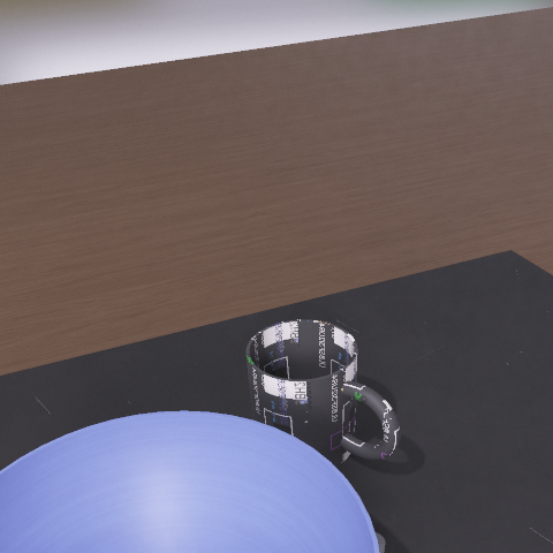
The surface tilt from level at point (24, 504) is 69 deg.
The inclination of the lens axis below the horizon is 28 deg.
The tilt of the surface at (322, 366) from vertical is 2 deg.
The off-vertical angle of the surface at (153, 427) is 10 deg.
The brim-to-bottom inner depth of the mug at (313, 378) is 7 centimetres.
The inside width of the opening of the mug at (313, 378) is 7 centimetres.
